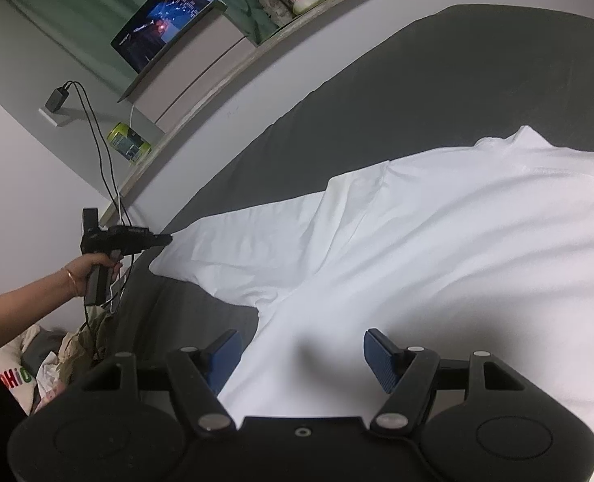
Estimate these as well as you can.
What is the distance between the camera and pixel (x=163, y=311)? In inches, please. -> 17 inches
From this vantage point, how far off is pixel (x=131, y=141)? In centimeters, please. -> 55 centimeters
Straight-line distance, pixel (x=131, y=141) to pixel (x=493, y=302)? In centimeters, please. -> 66 centimeters
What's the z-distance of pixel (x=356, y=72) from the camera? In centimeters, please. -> 47 centimeters
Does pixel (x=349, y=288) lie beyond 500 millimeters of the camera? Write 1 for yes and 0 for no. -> 0
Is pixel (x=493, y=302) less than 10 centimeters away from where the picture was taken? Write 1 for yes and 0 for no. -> 0
